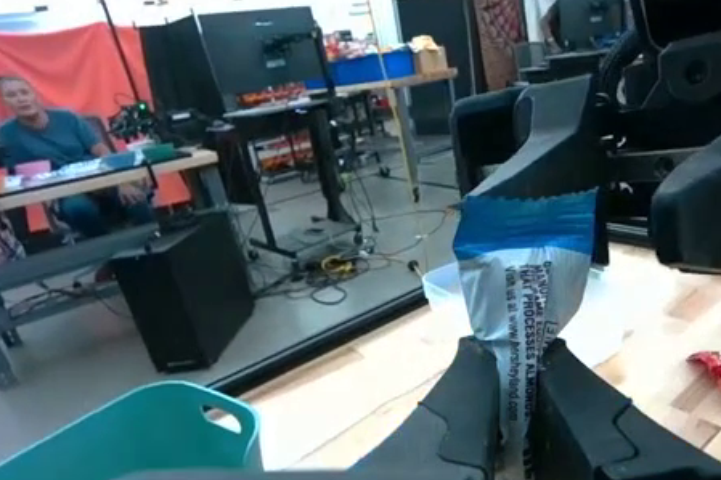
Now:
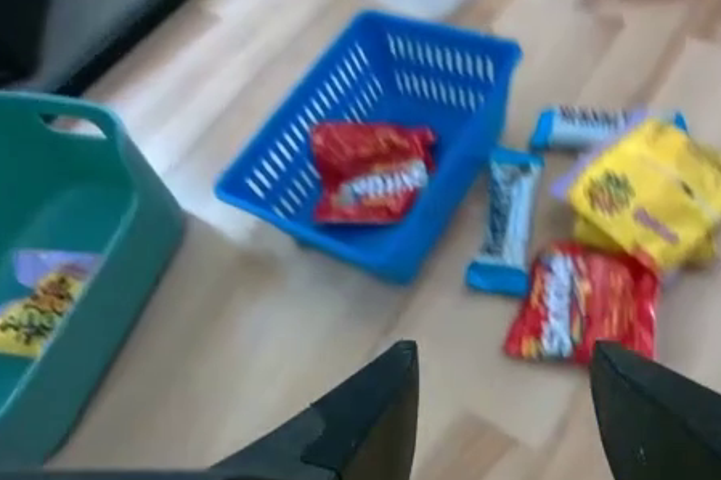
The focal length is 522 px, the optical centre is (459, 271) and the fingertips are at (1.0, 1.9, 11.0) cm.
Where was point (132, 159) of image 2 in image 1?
[252, 455]
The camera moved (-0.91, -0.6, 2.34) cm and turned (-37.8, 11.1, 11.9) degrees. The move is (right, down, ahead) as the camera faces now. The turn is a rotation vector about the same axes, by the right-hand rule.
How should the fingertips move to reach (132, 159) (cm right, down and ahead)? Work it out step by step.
Match in image 1: (252, 455)
Lens distortion: small
Without the rotation = (252, 455) rotated by (37.8, -11.1, -11.9) degrees = (141, 153)
Shift in x = 141 - 132 = 9 px, too small to triangulate
Estimated depth: about 27.7 cm
Right of the camera: about -17.5 cm
Down from the camera: about -6.0 cm
Offset = (right, down, depth) - fingertips = (-17.5, -6.0, 27.7) - (1.0, 1.9, 11.0) = (-18.5, -7.9, 16.7) cm
Would closing now pinch that exact spot? no
